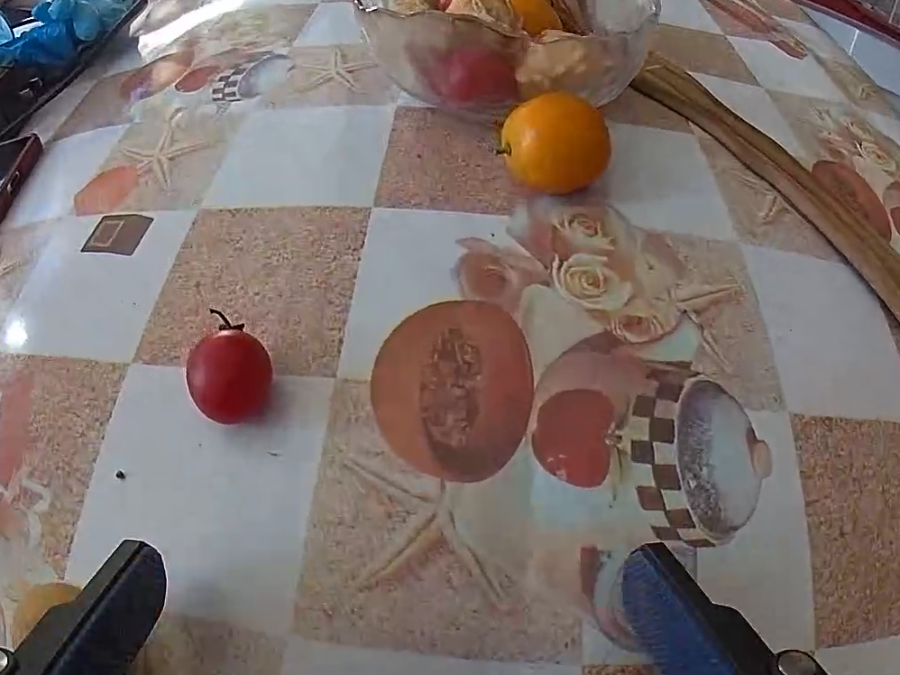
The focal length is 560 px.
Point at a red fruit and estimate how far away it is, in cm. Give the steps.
Position in the image: (228, 369)
Endpoints: (207, 416), (250, 335)
Apparent size = sqrt((250 - 207)^2 + (416 - 335)^2) = 92 px
Real size ≈ 2.2 cm
Distance = focal length * real size / apparent size = 560 * 2.2 / 92 = 13.4 cm
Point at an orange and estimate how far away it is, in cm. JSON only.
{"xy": [554, 137], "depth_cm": 15.3}
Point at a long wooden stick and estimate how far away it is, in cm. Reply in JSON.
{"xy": [784, 174], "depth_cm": 16.7}
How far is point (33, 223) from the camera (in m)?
0.193
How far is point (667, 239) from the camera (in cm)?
16.1
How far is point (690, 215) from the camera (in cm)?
16.7
